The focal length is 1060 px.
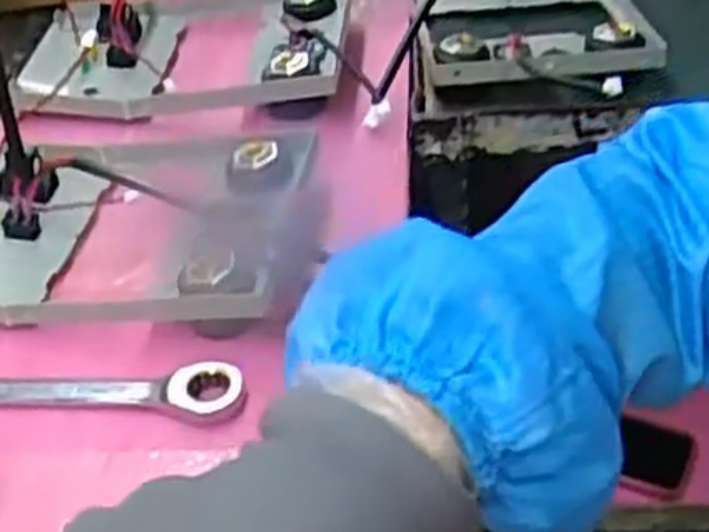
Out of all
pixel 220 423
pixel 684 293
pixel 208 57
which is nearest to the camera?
pixel 684 293

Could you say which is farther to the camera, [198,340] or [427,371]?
[198,340]

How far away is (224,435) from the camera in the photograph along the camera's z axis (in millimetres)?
490

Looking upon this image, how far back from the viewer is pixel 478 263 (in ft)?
1.029

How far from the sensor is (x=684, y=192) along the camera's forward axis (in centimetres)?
38.6

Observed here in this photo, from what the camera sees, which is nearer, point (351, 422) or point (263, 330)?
point (351, 422)

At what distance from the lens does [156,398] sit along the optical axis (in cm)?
51.0

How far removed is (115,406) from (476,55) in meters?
0.347

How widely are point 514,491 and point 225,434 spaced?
21.0 cm

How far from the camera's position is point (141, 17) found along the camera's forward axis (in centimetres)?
80.6

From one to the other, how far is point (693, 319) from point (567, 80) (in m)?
0.330

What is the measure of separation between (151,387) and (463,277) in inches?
9.80

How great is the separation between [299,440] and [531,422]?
2.55 inches

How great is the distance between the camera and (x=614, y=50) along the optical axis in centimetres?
69.3

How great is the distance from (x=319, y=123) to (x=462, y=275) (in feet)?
1.334

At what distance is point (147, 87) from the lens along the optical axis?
28.74 inches

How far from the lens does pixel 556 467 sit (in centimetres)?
31.2

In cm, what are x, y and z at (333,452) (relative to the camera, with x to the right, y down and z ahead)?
(-0.5, 4.8, 27.6)

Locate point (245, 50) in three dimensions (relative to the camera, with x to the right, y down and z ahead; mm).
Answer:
(-84, -165, 806)

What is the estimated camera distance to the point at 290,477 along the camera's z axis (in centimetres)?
27.3

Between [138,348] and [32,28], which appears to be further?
[32,28]

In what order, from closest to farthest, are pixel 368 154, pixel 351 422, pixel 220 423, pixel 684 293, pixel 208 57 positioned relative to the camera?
pixel 351 422
pixel 684 293
pixel 220 423
pixel 368 154
pixel 208 57

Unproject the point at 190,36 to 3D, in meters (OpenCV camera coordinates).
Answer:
(-0.124, -0.173, 0.792)
